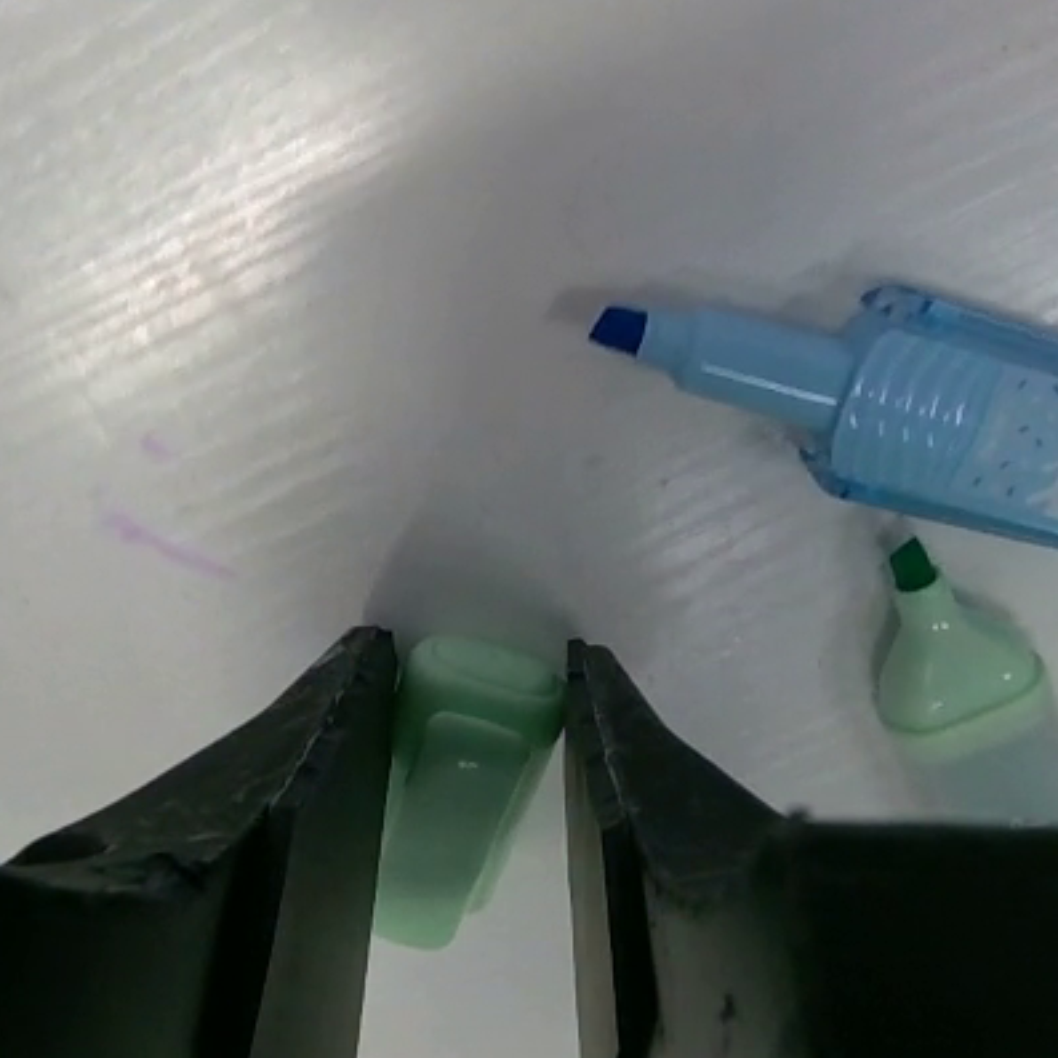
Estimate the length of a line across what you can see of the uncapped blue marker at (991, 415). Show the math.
True span ≈ 2.5 cm
Edges: (964, 526), (1015, 324)
Span in the image = √((1015 − 964)² + (526 − 324)²) = 208 px
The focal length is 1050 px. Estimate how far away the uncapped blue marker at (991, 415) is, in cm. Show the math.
Depth = focal length × true span ÷ span in the image = 1050 × 2.5 ÷ 208 = 12.6 cm
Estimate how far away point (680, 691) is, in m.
0.155
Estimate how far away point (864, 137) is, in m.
0.123
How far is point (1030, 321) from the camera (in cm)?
13.2
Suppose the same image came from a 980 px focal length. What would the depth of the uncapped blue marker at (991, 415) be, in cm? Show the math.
Depth = focal length × true span ÷ span in the image = 980 × 2.5 ÷ 208 = 11.8 cm
